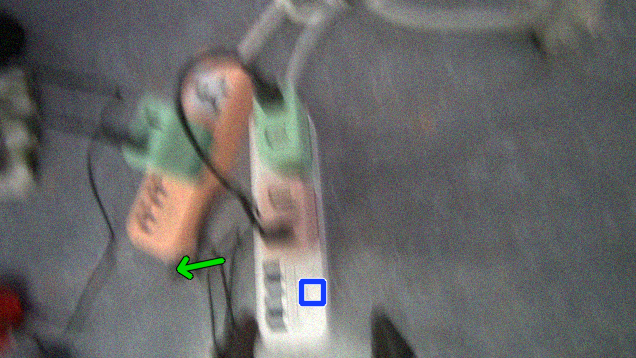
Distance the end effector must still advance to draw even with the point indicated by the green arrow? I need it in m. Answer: 0.088m
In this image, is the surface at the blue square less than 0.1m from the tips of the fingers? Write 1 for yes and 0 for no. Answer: 1
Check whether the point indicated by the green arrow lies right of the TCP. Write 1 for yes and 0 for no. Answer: 0
